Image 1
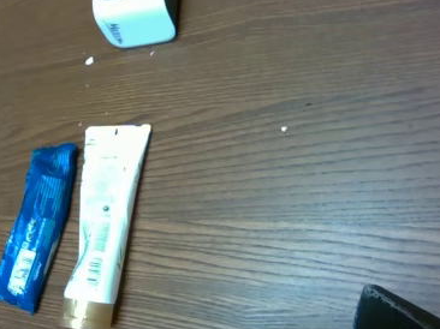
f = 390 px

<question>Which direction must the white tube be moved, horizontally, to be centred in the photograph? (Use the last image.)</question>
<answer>right</answer>
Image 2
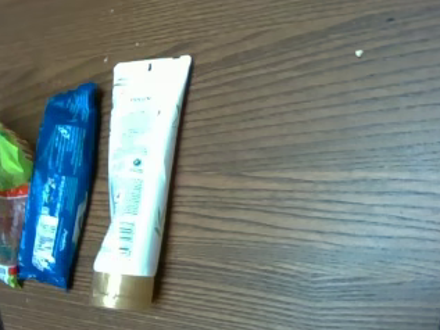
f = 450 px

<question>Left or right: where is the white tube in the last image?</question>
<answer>left</answer>
